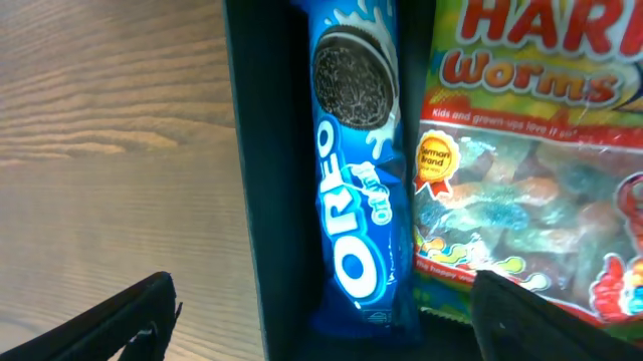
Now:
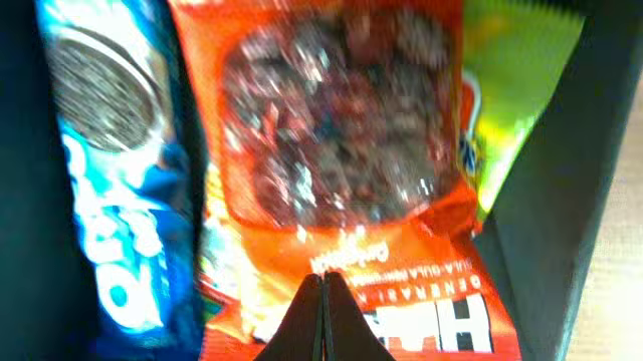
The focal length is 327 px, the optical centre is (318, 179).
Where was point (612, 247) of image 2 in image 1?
out of view
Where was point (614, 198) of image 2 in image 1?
out of view
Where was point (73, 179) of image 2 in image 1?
[322, 158]
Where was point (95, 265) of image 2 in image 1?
[332, 236]
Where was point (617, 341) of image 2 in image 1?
out of view
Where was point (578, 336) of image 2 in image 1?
out of view
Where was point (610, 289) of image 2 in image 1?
out of view
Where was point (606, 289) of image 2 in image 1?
out of view
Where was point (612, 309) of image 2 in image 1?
out of view
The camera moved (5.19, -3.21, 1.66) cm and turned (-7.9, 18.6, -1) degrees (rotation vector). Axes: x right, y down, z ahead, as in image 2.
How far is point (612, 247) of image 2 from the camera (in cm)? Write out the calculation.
Same point in image 1: out of view, so can't triangulate
Depth ≈ 17.1 cm
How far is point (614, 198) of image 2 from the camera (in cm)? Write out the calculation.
Same point in image 1: out of view, so can't triangulate
Depth ≈ 16.4 cm
